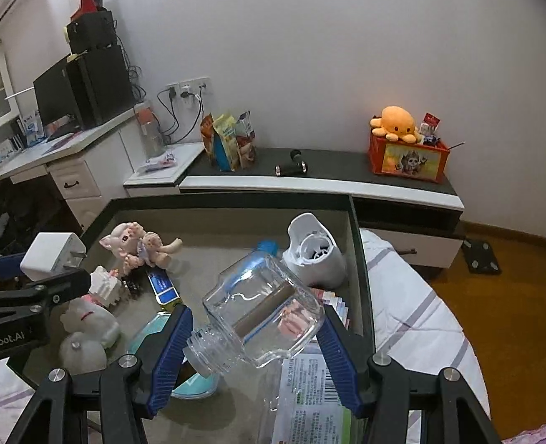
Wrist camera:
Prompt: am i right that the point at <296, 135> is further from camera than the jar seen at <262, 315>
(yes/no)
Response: yes

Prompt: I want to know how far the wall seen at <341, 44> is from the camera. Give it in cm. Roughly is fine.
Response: 86 cm

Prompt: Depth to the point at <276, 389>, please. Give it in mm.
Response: 130 mm

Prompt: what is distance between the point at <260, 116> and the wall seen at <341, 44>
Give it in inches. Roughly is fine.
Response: 20 in

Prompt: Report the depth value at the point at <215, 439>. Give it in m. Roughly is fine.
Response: 0.12 m

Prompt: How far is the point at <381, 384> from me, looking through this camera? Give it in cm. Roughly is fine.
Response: 6 cm

